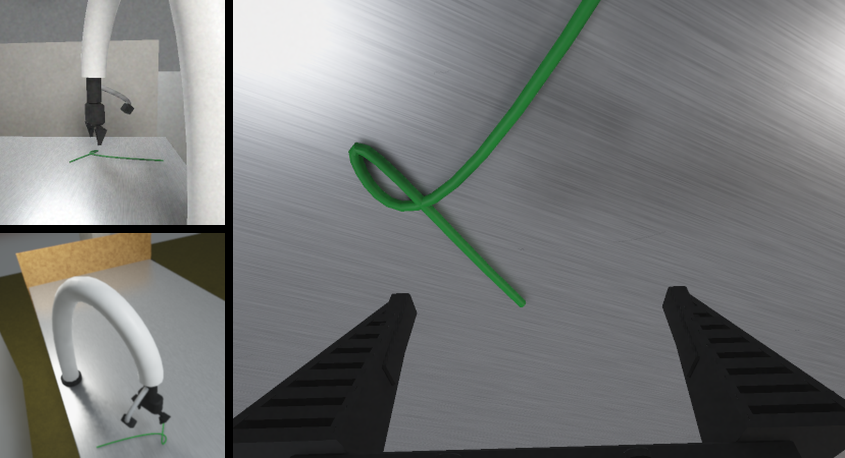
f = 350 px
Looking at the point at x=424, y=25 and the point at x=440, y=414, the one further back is the point at x=440, y=414.
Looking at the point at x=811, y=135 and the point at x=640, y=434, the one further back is the point at x=640, y=434.
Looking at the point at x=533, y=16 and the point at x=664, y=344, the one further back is the point at x=664, y=344.
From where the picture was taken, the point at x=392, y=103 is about 5.1 inches away.
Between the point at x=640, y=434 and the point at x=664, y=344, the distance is 5.9 inches.
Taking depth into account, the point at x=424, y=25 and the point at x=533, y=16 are 1.4 inches apart.
